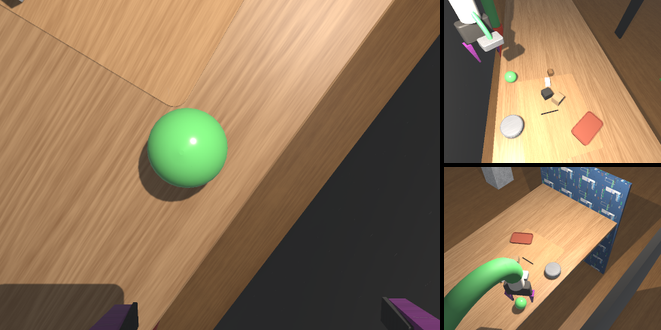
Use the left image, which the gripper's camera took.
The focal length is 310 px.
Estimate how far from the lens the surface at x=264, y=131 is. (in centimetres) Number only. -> 25
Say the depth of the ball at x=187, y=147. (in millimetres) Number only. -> 194
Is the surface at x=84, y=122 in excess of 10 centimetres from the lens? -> Yes.
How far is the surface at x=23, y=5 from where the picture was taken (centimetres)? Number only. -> 24
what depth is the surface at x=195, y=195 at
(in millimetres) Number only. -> 257
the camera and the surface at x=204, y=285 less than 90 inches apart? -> Yes.
